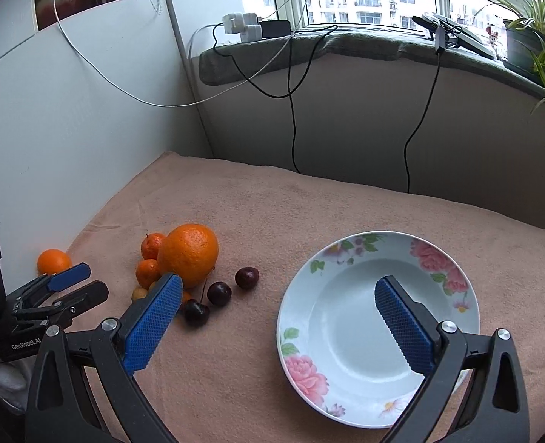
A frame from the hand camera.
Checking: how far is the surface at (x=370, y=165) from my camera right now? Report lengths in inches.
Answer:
Around 16.4 inches
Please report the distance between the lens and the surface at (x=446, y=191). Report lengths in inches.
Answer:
Around 14.3 inches
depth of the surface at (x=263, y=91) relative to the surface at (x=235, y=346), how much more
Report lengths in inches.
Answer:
Around 8.6 inches
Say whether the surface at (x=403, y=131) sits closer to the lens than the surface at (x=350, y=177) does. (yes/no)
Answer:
Yes
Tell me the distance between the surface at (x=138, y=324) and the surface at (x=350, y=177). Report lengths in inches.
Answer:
Around 18.2 inches
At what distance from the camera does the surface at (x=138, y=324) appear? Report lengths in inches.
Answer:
Around 2.7 inches
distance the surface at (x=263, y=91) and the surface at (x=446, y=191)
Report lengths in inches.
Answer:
Around 16.5 inches
